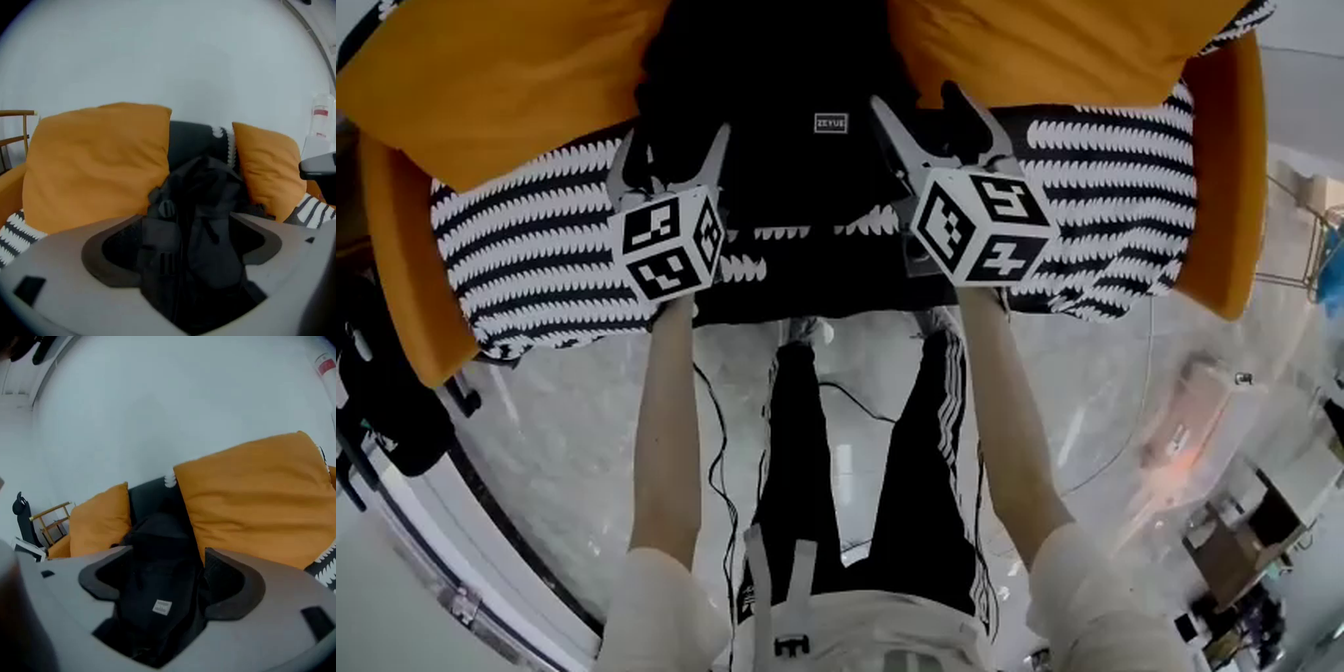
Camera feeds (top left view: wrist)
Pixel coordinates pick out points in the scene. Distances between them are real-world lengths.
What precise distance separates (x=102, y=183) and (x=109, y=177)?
1.7cm

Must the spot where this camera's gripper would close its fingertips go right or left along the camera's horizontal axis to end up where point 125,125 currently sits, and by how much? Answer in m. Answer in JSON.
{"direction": "left", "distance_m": 0.127}

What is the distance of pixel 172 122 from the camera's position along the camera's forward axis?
344 mm

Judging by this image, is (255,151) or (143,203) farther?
(255,151)

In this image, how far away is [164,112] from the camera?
0.262m

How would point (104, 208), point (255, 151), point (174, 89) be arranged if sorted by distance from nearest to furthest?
point (104, 208)
point (255, 151)
point (174, 89)

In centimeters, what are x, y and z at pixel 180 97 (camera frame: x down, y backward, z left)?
(-28.0, -34.2, -3.9)

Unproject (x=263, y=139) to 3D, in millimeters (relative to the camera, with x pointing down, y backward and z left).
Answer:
(-100, -237, -322)

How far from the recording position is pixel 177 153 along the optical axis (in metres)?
0.329

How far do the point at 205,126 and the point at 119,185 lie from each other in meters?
0.346

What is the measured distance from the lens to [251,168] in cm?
24.4

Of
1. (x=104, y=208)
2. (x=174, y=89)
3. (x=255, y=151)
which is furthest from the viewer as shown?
(x=174, y=89)

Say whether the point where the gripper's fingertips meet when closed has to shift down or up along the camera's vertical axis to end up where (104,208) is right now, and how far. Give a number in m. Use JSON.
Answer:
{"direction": "down", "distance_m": 0.023}

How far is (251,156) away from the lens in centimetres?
24.6

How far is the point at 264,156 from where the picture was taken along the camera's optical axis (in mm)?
226

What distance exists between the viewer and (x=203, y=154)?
1.091 feet

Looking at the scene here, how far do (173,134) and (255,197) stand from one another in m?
0.341

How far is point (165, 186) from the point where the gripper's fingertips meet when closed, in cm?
11.6

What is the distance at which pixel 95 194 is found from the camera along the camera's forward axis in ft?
0.562

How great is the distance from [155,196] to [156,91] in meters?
0.379

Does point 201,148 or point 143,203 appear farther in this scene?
point 201,148

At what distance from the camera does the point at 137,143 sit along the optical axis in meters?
0.213

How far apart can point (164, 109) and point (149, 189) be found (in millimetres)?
221

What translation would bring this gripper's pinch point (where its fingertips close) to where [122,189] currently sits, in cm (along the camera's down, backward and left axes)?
(-1.1, -8.3, 11.6)

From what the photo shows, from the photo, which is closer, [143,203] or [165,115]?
[143,203]

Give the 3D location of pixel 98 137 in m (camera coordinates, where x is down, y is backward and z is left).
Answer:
(-0.067, -0.201, 0.156)
